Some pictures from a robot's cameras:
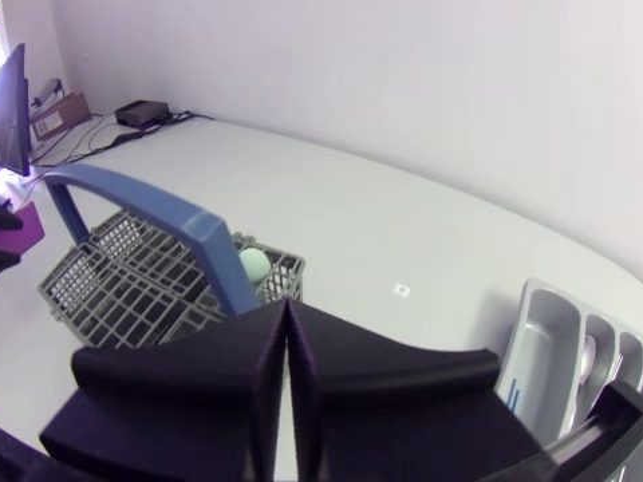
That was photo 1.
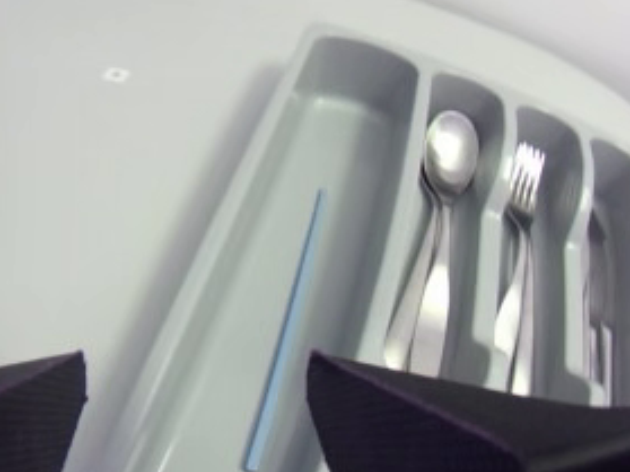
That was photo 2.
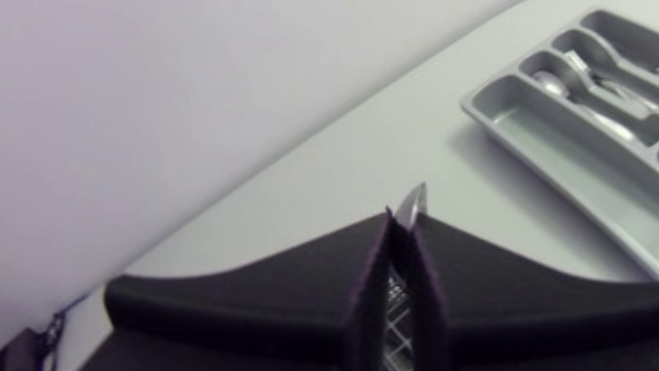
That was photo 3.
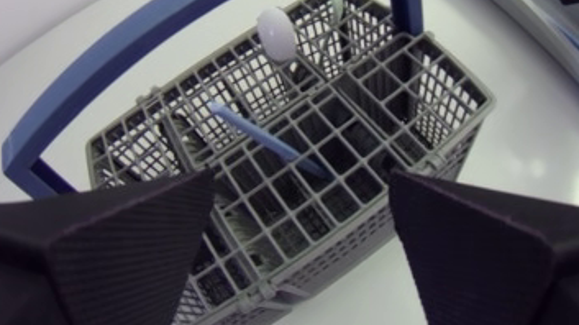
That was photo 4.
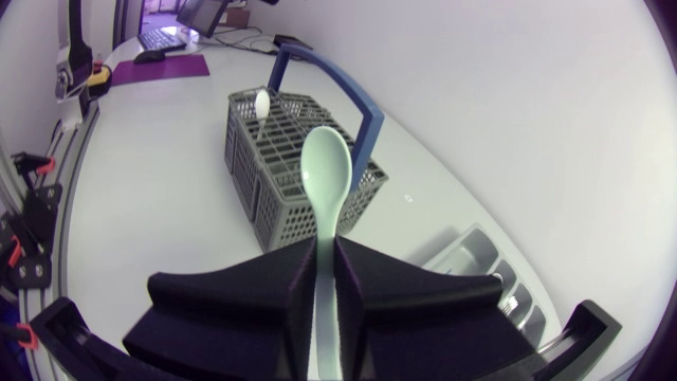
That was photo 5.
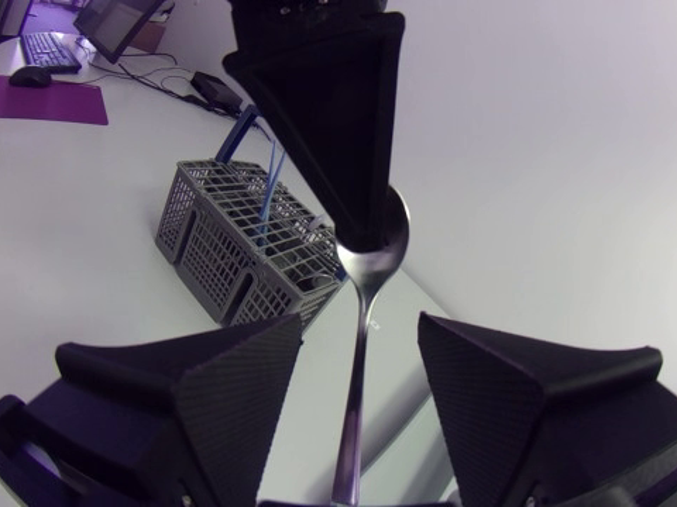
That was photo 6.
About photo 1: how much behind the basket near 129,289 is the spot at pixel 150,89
71.5 centimetres behind.
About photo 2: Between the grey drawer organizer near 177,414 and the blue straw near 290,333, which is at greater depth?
The blue straw is more distant.
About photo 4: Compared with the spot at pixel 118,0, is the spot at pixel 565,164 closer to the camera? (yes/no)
Yes.
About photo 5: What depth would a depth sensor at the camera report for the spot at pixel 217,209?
Depth: 31.6 centimetres.
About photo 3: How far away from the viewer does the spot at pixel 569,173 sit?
40.6 centimetres.
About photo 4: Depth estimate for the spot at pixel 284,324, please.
27.0 centimetres from the camera.
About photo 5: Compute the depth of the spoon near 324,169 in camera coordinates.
The depth is 12.2 centimetres.
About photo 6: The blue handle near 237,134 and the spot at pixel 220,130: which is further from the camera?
The spot at pixel 220,130 is more distant.
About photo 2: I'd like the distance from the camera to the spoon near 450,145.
Looks like 34.6 centimetres.
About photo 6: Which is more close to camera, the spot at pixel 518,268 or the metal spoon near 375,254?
The metal spoon near 375,254, by the look of it.
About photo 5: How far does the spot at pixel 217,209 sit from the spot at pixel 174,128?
Looks like 23.0 centimetres.
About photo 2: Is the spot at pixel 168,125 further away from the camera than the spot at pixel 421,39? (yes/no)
No.
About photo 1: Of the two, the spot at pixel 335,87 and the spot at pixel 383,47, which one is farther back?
The spot at pixel 335,87 is further.
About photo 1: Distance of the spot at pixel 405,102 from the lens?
The spot at pixel 405,102 sits about 48.4 centimetres away.
